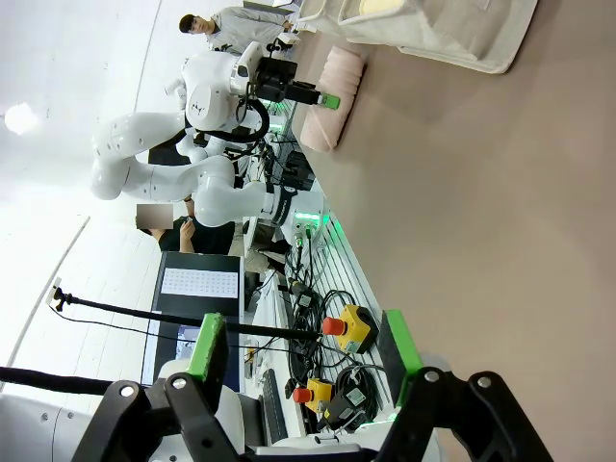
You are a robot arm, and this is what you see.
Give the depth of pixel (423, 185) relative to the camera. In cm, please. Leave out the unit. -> 40.2
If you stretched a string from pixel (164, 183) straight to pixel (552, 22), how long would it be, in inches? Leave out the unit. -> 37.3
